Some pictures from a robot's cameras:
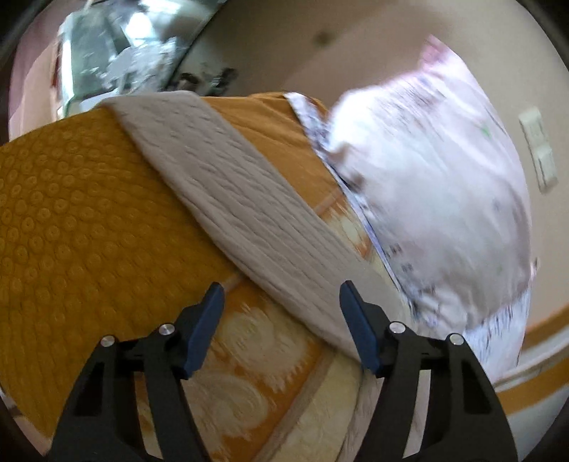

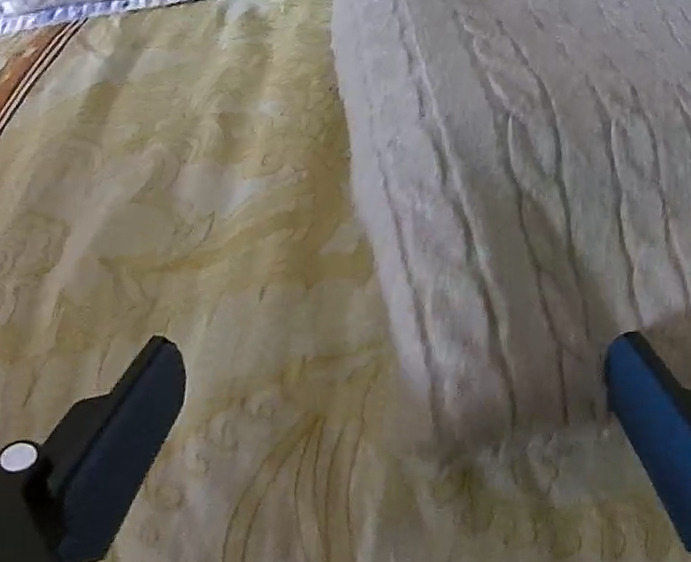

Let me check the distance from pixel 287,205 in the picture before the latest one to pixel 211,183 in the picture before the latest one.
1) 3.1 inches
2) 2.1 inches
1) 3.1 inches
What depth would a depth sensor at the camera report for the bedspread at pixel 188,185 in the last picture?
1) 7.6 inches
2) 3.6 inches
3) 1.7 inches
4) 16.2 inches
1) 7.6 inches
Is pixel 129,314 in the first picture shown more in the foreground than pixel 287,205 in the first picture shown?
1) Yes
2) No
1) Yes
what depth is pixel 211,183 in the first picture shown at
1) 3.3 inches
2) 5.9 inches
2) 5.9 inches
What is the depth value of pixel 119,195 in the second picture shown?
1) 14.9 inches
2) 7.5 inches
2) 7.5 inches
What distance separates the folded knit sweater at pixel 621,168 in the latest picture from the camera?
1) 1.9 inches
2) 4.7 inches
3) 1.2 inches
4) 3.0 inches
2) 4.7 inches
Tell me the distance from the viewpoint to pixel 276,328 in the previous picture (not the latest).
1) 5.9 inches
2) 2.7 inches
1) 5.9 inches
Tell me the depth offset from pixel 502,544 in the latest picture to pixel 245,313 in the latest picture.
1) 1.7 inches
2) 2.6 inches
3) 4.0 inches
1) 1.7 inches
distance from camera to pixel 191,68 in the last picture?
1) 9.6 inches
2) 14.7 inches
1) 9.6 inches
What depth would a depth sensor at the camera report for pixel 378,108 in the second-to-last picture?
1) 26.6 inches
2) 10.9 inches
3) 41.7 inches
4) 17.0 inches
2) 10.9 inches
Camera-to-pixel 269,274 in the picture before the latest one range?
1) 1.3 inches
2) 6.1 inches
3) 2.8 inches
2) 6.1 inches
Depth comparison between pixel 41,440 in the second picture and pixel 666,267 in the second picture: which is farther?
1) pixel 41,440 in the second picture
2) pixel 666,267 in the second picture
1) pixel 41,440 in the second picture
